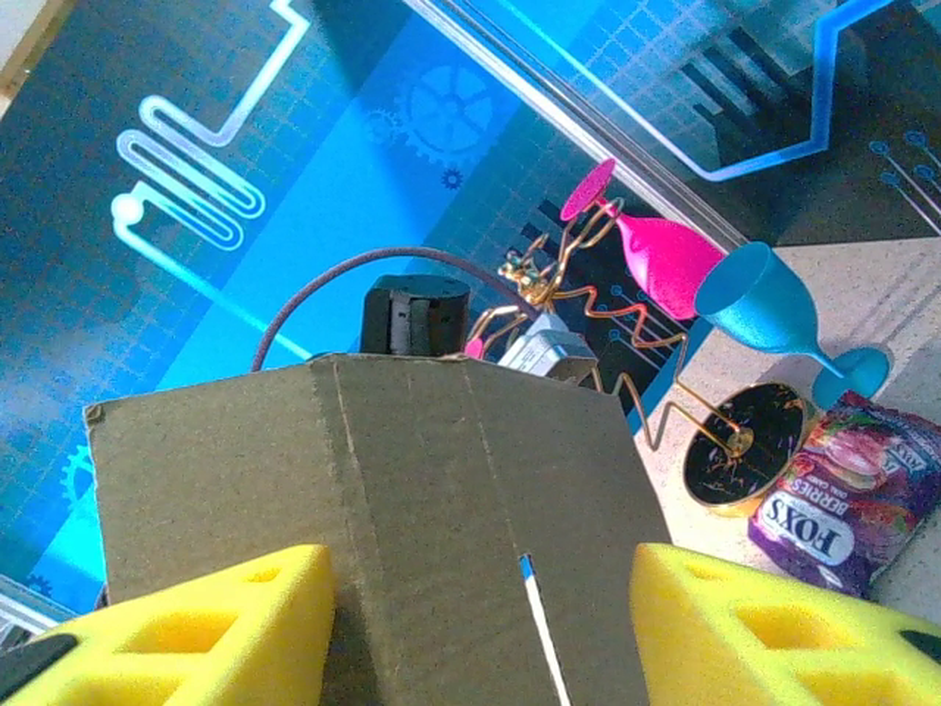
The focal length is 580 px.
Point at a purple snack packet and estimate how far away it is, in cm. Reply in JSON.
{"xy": [854, 493], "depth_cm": 44.8}
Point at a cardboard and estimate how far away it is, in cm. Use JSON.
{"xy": [341, 447], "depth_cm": 10.7}
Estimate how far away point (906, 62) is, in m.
0.432
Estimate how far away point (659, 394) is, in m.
0.609
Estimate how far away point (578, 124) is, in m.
0.807
